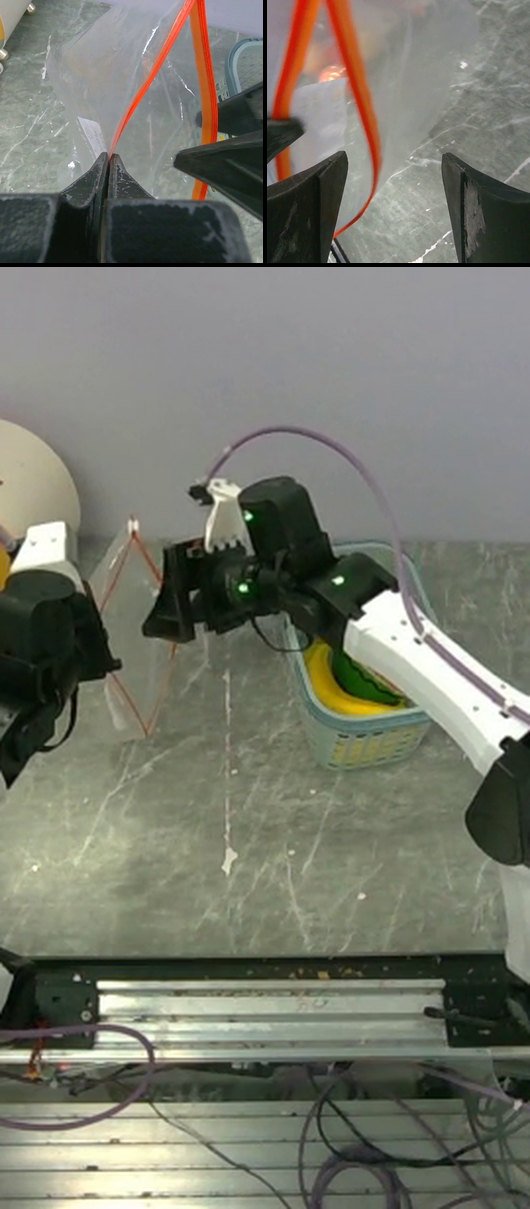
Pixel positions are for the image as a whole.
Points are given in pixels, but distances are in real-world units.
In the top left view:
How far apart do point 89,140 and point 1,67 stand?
21.2 cm

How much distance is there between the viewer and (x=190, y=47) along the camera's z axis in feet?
1.812

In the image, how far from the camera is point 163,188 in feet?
1.413

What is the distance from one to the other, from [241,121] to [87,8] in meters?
0.453

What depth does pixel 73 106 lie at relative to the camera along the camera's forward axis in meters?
0.431

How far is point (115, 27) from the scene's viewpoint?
19.78 inches

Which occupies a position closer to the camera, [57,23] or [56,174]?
[56,174]

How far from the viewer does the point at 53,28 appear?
45.4 centimetres

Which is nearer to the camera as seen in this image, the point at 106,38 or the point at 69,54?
the point at 69,54

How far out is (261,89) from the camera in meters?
0.181

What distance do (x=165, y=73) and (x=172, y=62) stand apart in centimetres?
3.8

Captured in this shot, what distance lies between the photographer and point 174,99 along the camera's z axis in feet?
1.625

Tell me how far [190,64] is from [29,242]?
561mm

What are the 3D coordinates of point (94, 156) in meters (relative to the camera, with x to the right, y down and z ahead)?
(-0.071, 0.049, 0.408)

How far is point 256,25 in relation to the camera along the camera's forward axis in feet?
1.957

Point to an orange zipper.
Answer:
(137, 101)

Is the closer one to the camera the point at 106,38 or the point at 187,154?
the point at 187,154

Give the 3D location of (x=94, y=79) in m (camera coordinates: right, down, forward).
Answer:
(-0.079, -0.112, 0.460)
